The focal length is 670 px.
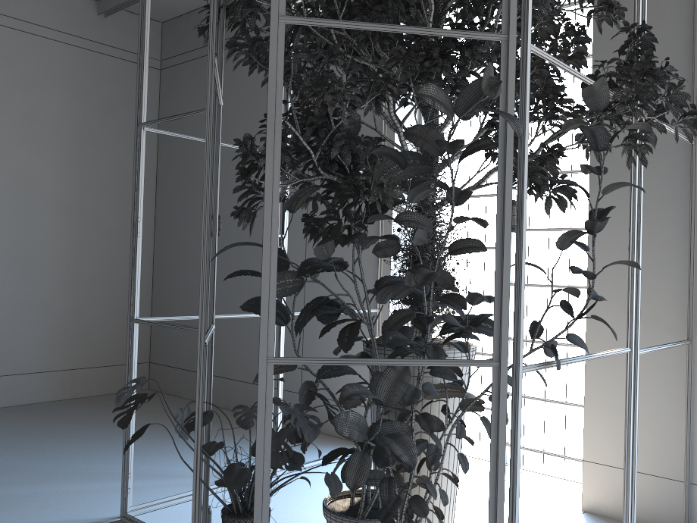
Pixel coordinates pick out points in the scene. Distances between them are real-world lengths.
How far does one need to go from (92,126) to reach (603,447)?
597 cm

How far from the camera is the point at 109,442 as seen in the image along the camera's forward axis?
17.9 ft

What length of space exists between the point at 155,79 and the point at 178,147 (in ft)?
3.05

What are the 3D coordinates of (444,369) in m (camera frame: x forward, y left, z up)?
(2.48, -0.35, -0.40)

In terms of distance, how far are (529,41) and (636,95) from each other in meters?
0.77

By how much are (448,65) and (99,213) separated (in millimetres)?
5551

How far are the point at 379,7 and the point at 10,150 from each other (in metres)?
5.15

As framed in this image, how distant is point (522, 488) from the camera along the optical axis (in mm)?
4641

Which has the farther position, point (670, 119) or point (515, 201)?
point (670, 119)

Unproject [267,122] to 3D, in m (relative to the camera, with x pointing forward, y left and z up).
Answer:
(2.13, 0.26, 0.44)

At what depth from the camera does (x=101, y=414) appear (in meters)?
6.47

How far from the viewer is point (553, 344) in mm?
2478

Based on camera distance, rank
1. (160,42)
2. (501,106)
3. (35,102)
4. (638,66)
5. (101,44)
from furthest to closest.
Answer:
(160,42) > (101,44) > (35,102) > (638,66) > (501,106)

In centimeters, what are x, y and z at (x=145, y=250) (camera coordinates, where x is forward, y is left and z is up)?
(780, 236, 13)

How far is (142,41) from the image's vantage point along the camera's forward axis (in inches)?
151

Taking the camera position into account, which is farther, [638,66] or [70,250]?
[70,250]

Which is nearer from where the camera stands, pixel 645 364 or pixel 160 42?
pixel 645 364

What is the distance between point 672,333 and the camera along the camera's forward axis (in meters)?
3.93

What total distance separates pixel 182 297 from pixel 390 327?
5.49m

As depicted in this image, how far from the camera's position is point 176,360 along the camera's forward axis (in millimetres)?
7509

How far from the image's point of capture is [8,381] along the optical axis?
6.66 metres

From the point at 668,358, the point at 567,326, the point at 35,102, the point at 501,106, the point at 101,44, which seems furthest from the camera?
the point at 101,44

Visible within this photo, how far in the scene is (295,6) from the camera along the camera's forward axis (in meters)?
3.65
